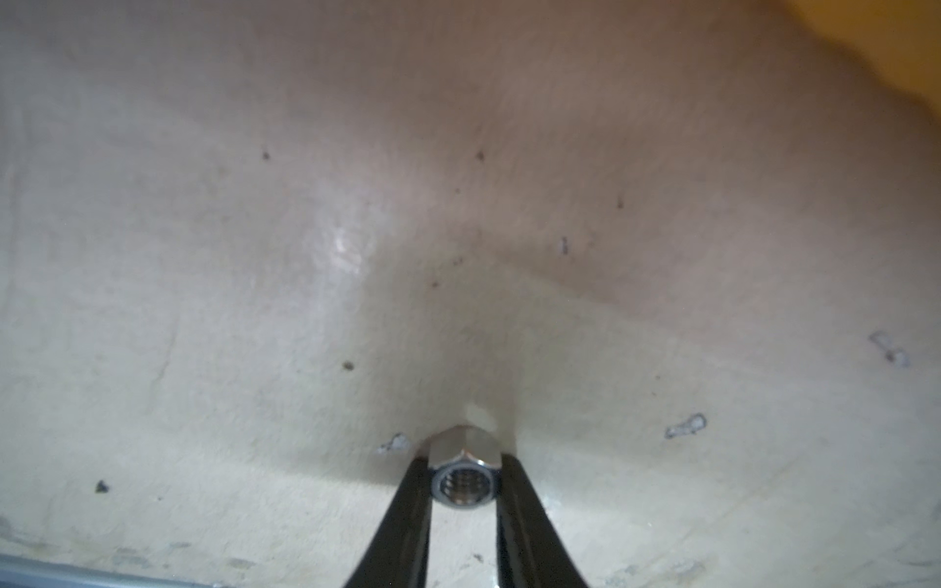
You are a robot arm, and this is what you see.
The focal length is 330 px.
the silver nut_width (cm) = 1.8
